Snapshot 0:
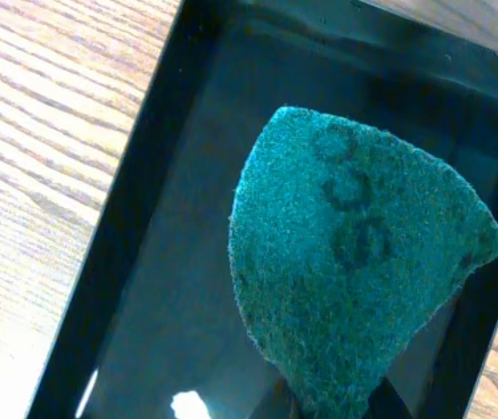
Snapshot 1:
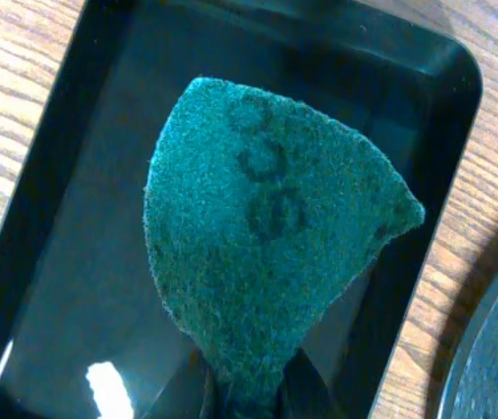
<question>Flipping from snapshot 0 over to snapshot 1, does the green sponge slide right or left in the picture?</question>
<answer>left</answer>
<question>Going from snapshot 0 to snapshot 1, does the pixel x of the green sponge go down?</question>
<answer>yes</answer>
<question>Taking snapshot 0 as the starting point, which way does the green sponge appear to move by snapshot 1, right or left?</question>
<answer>left</answer>
